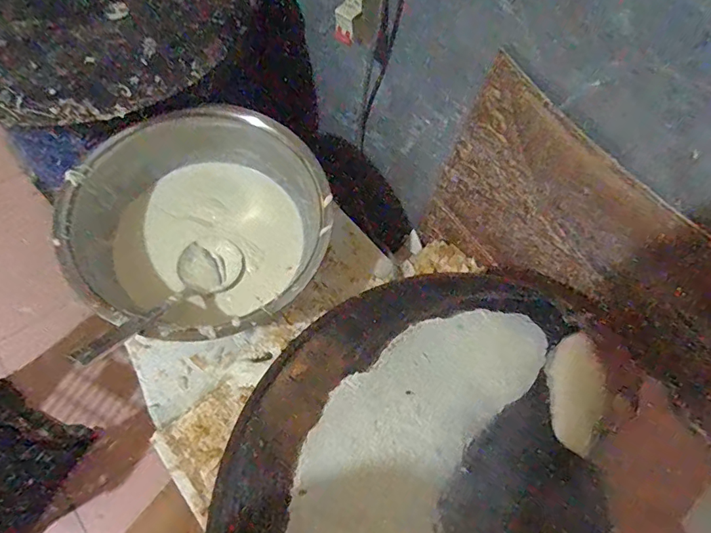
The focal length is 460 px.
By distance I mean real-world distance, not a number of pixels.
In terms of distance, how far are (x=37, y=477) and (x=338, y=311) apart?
1.078 metres

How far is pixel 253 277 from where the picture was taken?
32.79 inches

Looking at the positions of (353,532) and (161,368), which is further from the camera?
(161,368)

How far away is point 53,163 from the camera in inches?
37.42

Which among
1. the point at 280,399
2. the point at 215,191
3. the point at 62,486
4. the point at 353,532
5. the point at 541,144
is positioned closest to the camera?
the point at 353,532

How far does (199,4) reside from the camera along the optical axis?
2.351ft

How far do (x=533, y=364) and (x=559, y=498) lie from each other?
0.138 meters

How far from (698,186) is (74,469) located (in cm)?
142.0

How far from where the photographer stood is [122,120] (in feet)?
2.518

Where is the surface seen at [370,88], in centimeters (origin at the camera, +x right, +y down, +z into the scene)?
(2.8, -33.4, 87.0)

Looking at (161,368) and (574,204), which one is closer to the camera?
(574,204)

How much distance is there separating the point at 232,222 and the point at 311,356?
0.435 m

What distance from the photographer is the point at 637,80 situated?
47.9 centimetres

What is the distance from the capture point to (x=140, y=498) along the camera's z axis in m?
1.207

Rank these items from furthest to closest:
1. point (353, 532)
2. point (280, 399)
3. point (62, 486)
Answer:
1. point (62, 486)
2. point (280, 399)
3. point (353, 532)

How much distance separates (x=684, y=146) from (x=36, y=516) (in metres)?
1.465

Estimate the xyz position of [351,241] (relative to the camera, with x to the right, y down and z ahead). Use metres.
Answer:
(-0.007, -0.049, 0.892)

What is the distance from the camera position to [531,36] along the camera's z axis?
1.796 feet

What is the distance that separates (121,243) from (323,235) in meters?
0.379

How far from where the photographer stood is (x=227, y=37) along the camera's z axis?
0.784 m

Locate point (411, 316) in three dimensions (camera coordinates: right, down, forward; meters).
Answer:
(0.066, 0.059, 0.546)

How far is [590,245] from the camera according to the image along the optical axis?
636mm

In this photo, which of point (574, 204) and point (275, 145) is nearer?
point (574, 204)
